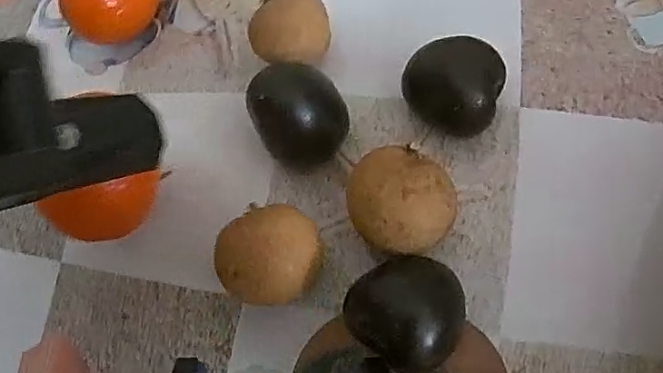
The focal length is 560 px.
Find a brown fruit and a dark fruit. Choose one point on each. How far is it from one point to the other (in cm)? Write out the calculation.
Brown fruit: at (401, 195), depth ≈ 12.0 cm
Dark fruit: at (451, 84), depth ≈ 12.7 cm
Offset across the image ≈ 3.1 cm
Depth offset = 12.7 - 12.0 = 0.7 cm
Straight-line distance = sqrt(offset across the image^2 + depth offset^2) = sqrt(3.1^2 + 0.7^2) = 3.2 cm
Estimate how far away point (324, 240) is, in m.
0.144
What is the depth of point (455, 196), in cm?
12.1
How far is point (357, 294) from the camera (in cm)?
12.0
